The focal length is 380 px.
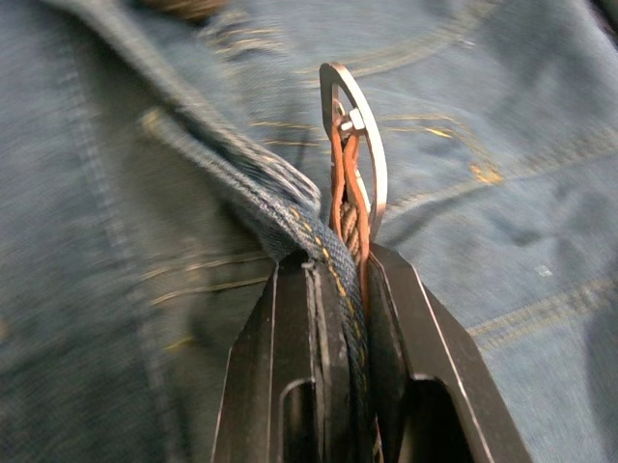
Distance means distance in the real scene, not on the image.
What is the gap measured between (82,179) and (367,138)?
10.0cm

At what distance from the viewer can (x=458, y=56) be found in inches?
7.28

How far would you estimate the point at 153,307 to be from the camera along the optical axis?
112 millimetres

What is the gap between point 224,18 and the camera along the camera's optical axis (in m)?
0.158

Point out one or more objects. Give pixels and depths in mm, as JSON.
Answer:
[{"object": "silver buckle", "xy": [372, 145], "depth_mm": 92}]

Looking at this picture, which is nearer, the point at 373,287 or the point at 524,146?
the point at 373,287

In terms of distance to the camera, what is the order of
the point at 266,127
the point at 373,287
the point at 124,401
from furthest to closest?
the point at 266,127 → the point at 124,401 → the point at 373,287

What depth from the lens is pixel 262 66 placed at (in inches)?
6.13

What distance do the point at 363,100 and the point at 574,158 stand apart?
12.7cm

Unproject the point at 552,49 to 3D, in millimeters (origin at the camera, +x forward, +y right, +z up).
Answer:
(180, 117, 86)

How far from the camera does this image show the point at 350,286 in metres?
0.075

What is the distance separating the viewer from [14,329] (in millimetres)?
107

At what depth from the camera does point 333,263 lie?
0.076m

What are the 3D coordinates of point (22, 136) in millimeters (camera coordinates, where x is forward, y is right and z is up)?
(136, -103, 33)

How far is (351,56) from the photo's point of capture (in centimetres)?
17.3

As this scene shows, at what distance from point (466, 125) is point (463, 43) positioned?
51 millimetres

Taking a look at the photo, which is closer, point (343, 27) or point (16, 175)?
point (16, 175)

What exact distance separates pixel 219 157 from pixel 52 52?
10.4 cm
